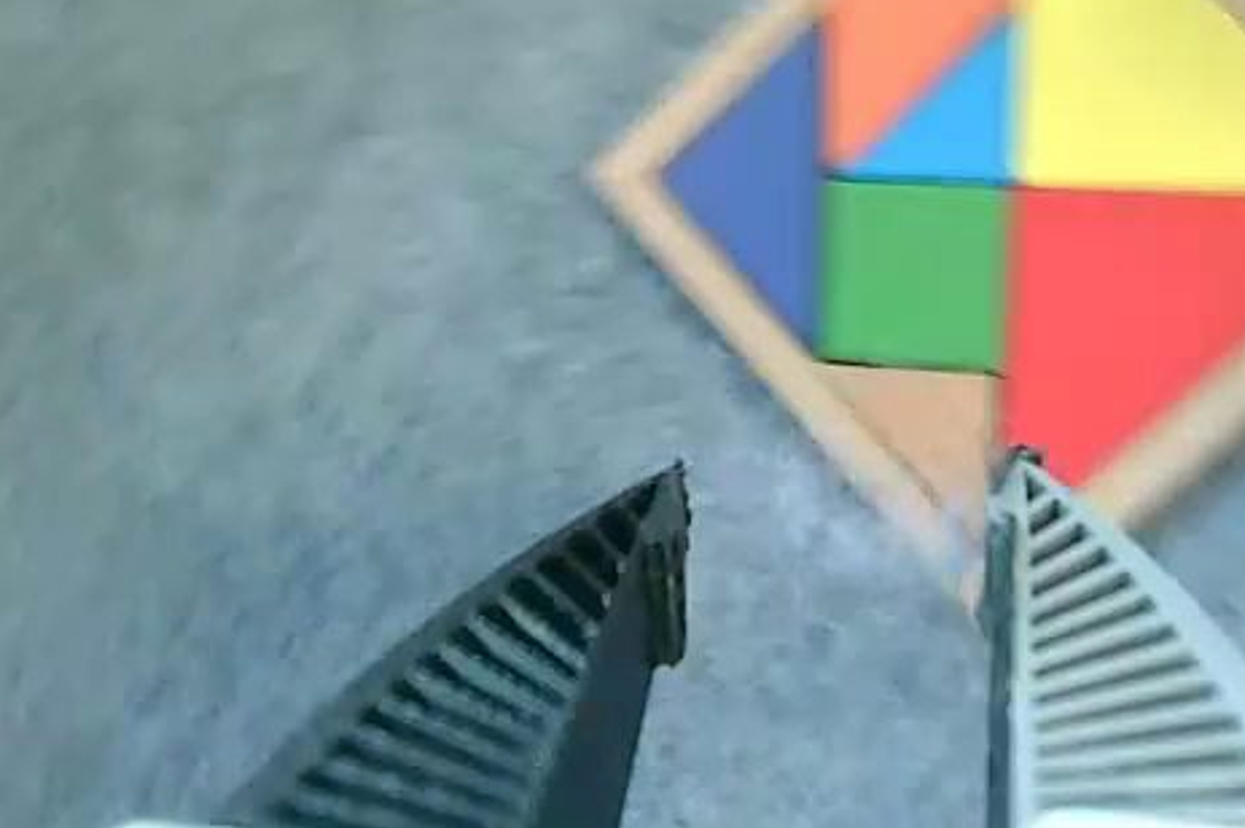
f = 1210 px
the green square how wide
about 3.4cm
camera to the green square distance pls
about 23.7cm
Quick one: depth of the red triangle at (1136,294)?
about 22.5cm
